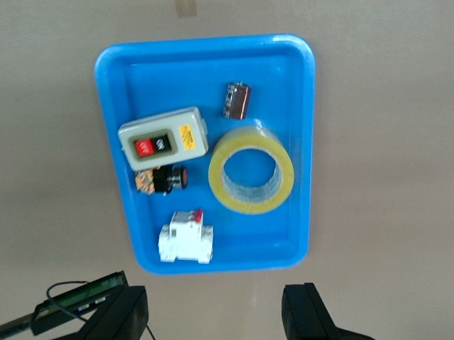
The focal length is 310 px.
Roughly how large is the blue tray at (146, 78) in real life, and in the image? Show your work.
True size ≈ 32.6 cm
Edge pixels: (203, 39), (216, 271)
Size in the image = √((216 - 203)² + (271 - 39)²) = 232 px
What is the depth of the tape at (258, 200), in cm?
39.2
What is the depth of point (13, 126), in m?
0.410
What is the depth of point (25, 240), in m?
0.482
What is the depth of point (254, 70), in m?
0.386
